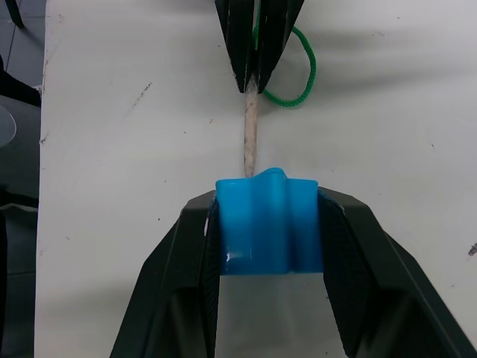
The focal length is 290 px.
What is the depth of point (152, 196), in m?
0.11
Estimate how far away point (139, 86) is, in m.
0.13
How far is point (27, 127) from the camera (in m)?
0.28
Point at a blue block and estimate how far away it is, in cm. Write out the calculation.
Location: (268, 222)
Opposite edges: (265, 170), (272, 274)
Apparent size = sqrt((272 - 265)**2 + (274 - 170)**2) = 104 px
True size ~ 3.0 cm
Distance = focal length * true size / apparent size = 290 * 3.0 / 104 = 8.4 cm
